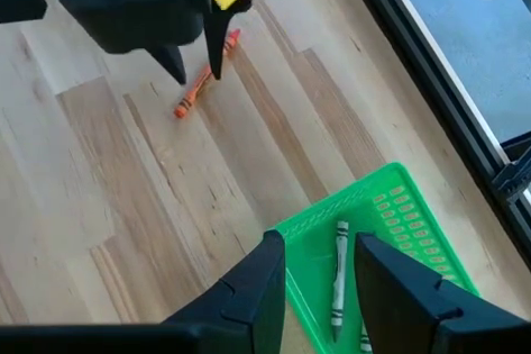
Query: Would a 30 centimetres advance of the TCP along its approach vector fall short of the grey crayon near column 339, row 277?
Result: No.
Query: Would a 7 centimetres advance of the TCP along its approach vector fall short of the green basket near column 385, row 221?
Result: Yes.
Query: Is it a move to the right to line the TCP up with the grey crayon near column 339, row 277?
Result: Yes.
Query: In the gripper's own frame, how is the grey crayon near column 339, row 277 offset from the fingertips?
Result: Right: 2.7 centimetres, down: 11.0 centimetres, forward: 14.5 centimetres.
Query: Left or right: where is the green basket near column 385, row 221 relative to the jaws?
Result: Right.
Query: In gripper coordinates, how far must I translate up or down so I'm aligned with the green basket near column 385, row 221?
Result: Down: 7.5 centimetres.
